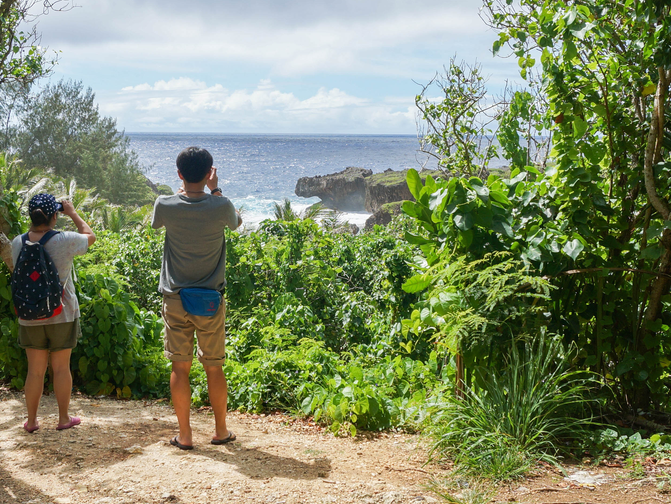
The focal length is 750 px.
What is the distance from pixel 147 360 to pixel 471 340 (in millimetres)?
3102

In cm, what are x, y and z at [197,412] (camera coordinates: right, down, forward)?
(-109, 125, 596)

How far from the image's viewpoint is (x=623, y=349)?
4.86 m

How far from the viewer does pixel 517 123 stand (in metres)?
5.99

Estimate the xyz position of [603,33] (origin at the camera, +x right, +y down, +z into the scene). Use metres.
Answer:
(1.71, -1.41, 4.89)

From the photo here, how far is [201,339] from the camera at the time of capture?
4.62 metres

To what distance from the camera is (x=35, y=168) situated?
3699 centimetres

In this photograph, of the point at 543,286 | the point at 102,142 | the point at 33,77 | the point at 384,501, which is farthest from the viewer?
the point at 102,142

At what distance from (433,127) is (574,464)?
9840 millimetres

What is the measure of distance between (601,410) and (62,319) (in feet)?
11.4

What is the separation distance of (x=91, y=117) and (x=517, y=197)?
41220mm

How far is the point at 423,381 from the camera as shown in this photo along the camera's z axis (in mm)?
5935

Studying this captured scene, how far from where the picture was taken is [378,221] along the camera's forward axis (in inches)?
1741

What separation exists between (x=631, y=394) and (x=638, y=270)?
81 cm

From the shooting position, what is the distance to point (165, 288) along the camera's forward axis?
460cm

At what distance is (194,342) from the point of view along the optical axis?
472 cm

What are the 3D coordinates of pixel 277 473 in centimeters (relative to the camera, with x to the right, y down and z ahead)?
(-33, 123, 433)

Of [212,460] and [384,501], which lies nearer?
[384,501]

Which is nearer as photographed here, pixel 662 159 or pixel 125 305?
pixel 662 159

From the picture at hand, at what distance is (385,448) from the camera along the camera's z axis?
4.92 metres

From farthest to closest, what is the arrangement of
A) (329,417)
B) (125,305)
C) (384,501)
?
(125,305)
(329,417)
(384,501)

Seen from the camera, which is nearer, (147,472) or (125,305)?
(147,472)

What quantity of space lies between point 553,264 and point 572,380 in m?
0.72
